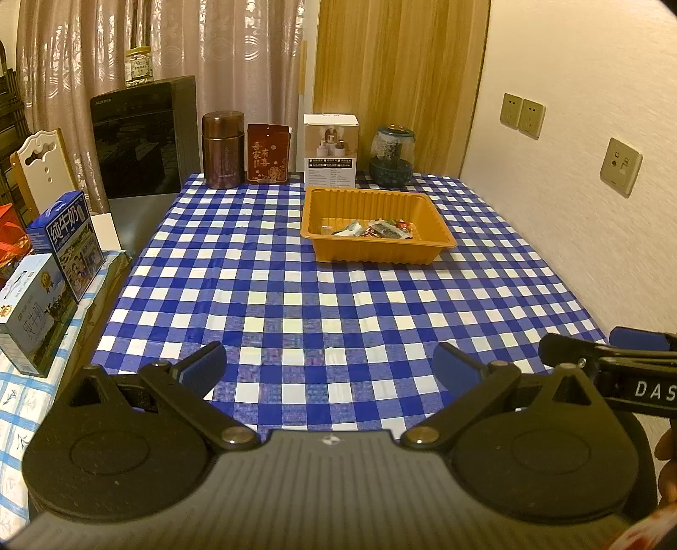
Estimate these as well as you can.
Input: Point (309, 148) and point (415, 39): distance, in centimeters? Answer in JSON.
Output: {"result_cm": 46.1}
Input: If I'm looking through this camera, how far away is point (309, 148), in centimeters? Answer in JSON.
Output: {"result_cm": 74.4}
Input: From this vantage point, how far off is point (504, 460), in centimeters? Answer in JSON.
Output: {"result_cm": 4.6}
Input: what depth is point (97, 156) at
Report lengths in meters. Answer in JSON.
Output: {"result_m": 0.825}
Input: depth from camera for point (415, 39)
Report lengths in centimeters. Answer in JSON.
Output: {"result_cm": 69.9}
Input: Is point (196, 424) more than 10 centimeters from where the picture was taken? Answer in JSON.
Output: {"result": false}
